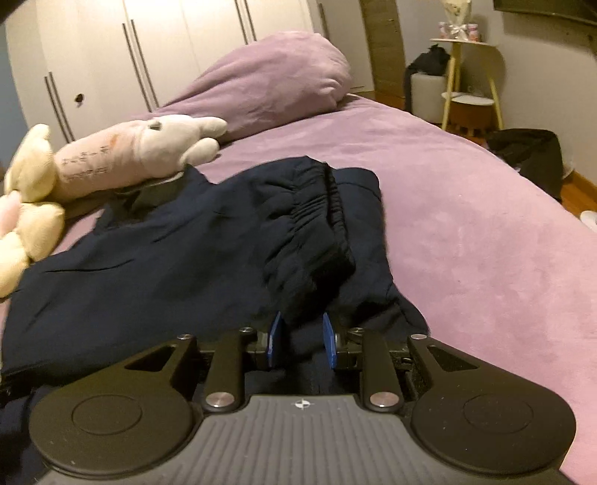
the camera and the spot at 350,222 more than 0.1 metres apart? yep
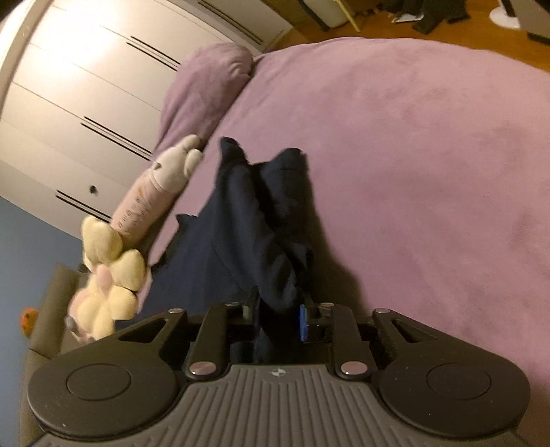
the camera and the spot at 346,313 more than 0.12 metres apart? nope
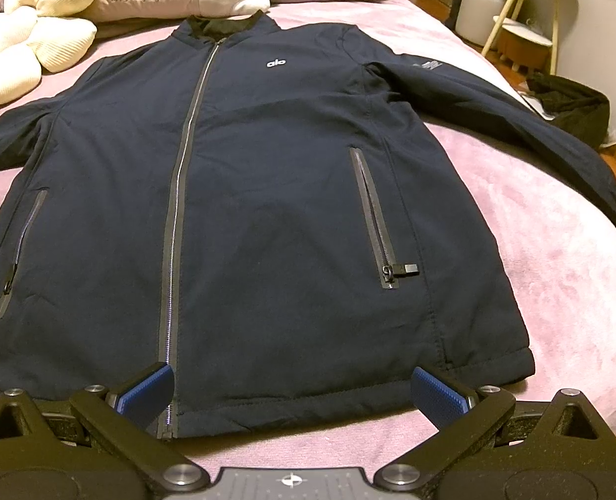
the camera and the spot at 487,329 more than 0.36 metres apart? nope
